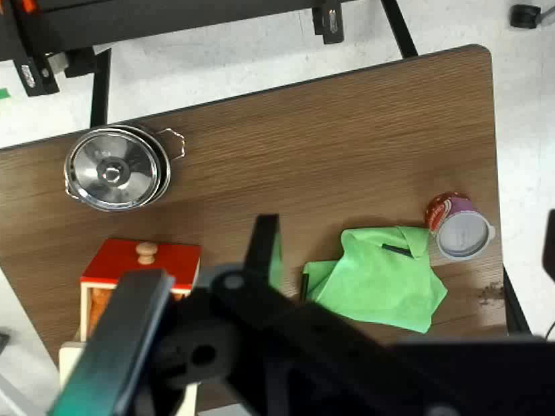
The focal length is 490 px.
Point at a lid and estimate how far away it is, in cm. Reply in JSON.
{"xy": [110, 162], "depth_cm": 51.7}
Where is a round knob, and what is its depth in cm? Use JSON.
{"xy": [146, 247], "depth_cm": 54.6}
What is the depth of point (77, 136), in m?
0.545
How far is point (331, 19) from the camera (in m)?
0.423
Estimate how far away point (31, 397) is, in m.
1.586
